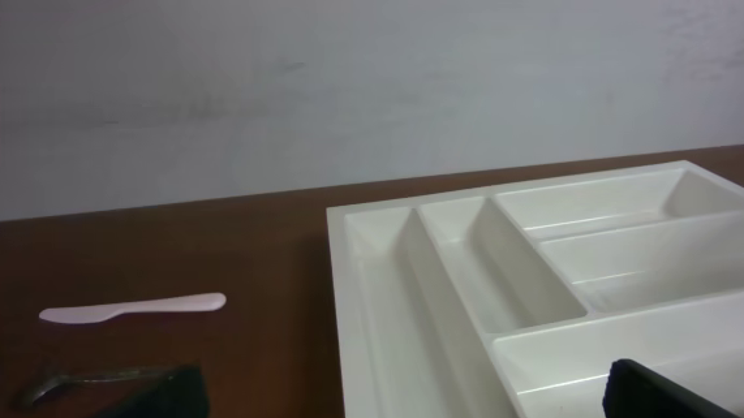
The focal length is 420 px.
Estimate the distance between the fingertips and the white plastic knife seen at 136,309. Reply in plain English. The white plastic knife seen at 136,309 is 388 millimeters away.
